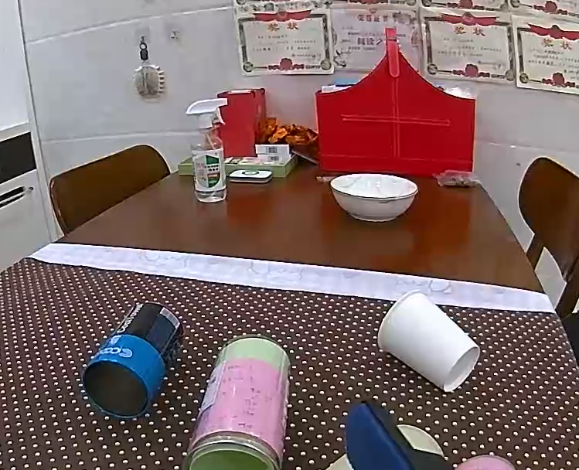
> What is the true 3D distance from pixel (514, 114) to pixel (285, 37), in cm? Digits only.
71.3
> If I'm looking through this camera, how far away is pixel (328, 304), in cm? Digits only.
59.6
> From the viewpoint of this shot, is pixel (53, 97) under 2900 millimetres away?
yes
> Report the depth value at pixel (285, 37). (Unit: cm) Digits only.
134.5
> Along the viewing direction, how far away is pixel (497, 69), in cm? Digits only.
124.3
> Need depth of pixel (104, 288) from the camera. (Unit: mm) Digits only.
634
